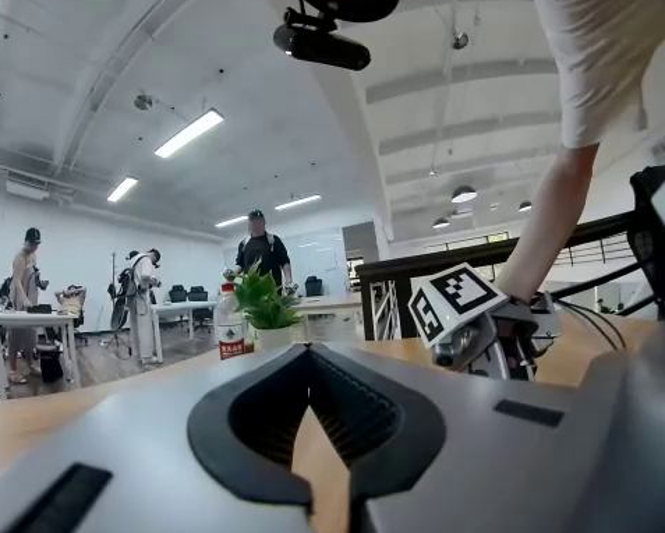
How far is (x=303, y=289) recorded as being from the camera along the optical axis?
6.143 meters

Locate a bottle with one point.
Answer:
(229, 320)

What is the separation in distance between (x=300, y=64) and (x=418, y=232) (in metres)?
5.927

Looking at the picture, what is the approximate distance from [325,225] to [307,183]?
4.321 ft

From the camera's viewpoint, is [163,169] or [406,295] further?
[163,169]

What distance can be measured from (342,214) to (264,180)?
2.383 meters

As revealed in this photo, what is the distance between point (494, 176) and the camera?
5.527 metres

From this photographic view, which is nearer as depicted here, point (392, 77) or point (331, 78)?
point (331, 78)

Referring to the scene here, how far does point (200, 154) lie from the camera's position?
3.400 meters

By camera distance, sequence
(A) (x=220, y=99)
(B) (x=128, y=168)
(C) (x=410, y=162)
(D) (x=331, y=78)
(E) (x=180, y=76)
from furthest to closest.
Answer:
(C) (x=410, y=162) > (B) (x=128, y=168) > (A) (x=220, y=99) > (E) (x=180, y=76) > (D) (x=331, y=78)

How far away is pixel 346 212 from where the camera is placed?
5.939m

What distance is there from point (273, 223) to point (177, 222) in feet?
9.619

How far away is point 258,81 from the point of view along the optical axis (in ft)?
7.130

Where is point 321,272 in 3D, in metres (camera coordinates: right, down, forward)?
(-0.316, 0.183, 6.032)

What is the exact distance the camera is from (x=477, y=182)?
18.971 ft

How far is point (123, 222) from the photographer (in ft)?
12.368

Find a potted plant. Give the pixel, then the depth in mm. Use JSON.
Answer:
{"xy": [268, 304], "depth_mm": 551}

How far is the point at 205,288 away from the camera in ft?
19.592

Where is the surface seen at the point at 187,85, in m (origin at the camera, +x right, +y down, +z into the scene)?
(-1.939, -2.462, 1.855)
